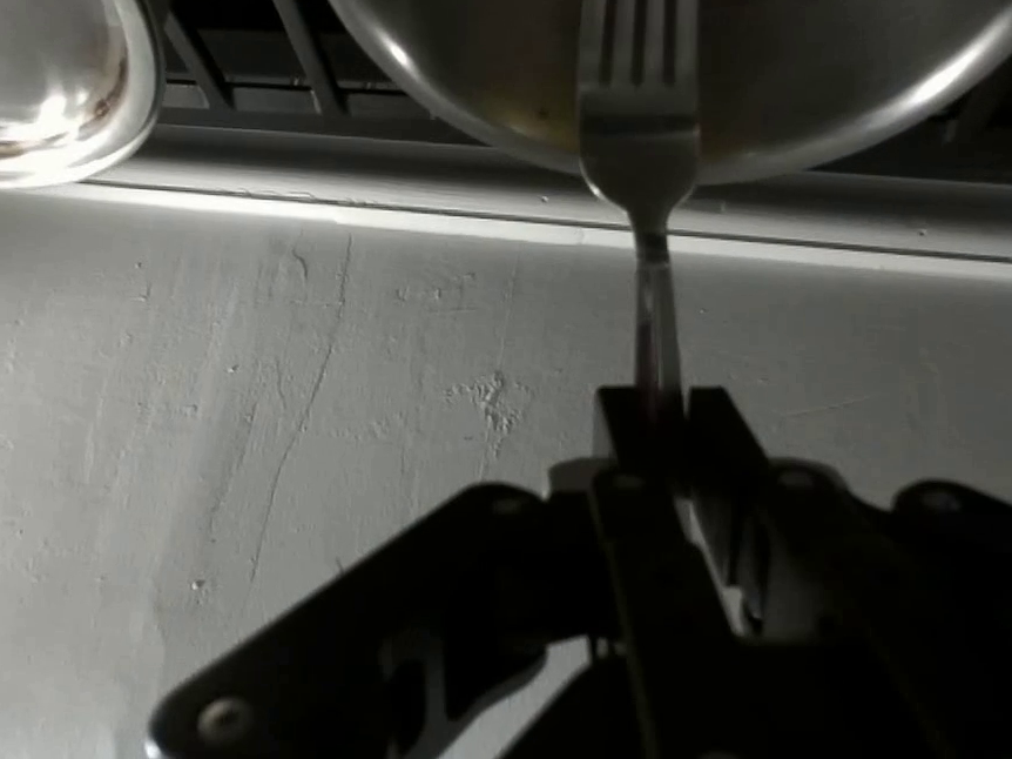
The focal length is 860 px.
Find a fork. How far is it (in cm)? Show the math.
Position in the image: (638, 61)
Edges: (581, 169), (696, 169)
Size in pixels = 696 - 581 = 115 px
Actual size ≈ 2.4 cm
Distance from the camera = focal length · actual size / size in pixels = 860 · 2.4 / 115 = 17.9 cm
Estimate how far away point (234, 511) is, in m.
0.41
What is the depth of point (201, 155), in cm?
47.8
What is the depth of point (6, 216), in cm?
49.7
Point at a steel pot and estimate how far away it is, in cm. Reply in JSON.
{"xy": [872, 8], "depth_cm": 22.0}
